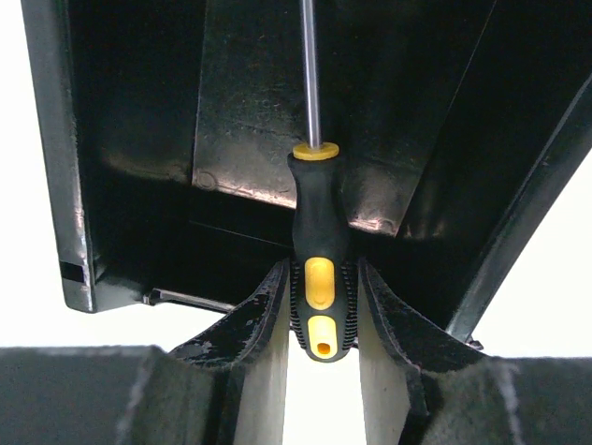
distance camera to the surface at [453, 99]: 14.8 centimeters
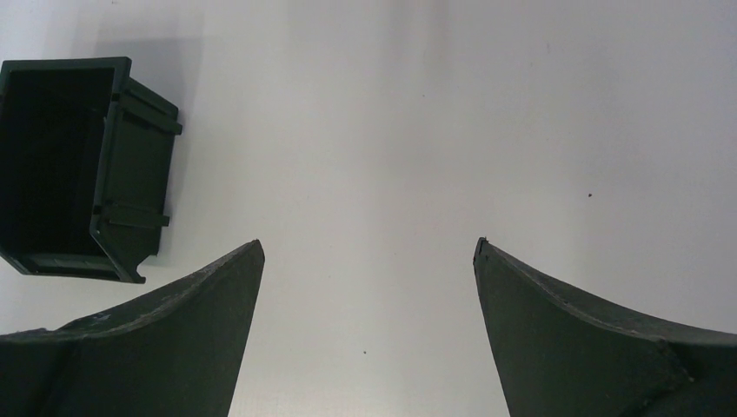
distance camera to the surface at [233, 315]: 11.9 centimeters
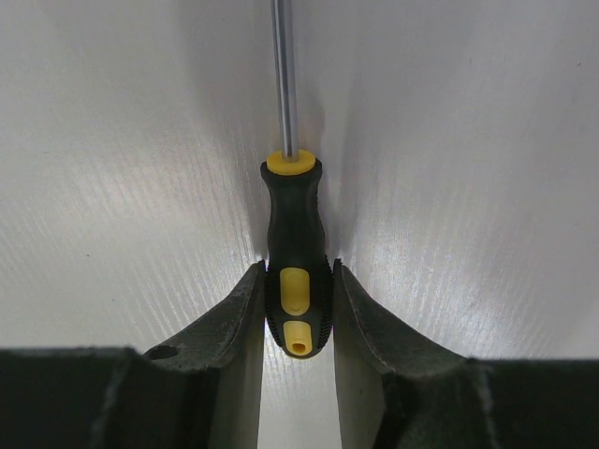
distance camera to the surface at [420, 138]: 12.3 centimeters
